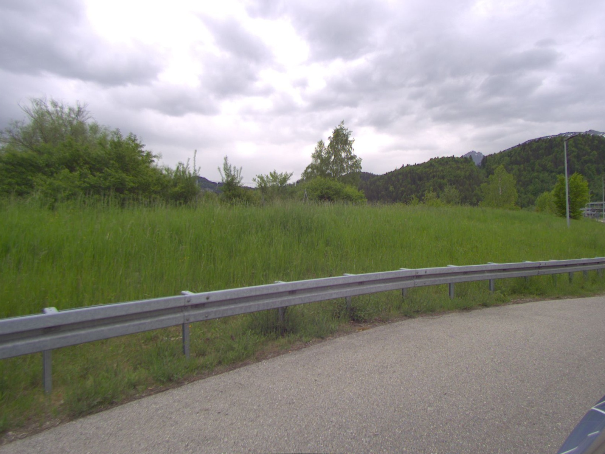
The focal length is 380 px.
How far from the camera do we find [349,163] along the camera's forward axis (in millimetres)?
44002

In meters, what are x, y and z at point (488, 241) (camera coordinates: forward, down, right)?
(12.98, 0.50, 6.44)

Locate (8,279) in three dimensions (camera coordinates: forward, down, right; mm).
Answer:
(4900, 655, -3830)

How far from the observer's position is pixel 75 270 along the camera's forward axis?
5.92m

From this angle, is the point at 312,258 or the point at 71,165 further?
the point at 71,165

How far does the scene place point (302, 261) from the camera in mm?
8701

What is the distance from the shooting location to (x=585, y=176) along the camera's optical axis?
47.6m

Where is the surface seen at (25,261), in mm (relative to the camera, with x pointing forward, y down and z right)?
(5735, 516, -4235)

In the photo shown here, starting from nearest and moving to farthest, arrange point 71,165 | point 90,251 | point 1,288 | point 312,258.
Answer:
point 1,288 < point 90,251 < point 312,258 < point 71,165

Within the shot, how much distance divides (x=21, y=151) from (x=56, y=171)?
1983 millimetres

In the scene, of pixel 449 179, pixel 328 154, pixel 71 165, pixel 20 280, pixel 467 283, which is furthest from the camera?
pixel 328 154

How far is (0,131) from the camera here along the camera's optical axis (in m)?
13.4

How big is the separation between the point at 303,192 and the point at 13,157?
15.6 meters

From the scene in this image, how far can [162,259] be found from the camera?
701 cm

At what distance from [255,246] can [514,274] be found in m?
5.53

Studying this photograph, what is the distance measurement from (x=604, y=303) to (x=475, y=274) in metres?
2.60

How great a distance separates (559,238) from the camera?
48.9 feet

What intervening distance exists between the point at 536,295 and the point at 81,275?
886 cm

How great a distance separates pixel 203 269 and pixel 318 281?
94.2 inches

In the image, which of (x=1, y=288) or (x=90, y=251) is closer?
(x=1, y=288)

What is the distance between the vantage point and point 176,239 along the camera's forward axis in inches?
289

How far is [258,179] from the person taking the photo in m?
18.0

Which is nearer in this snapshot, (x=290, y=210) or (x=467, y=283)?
(x=467, y=283)
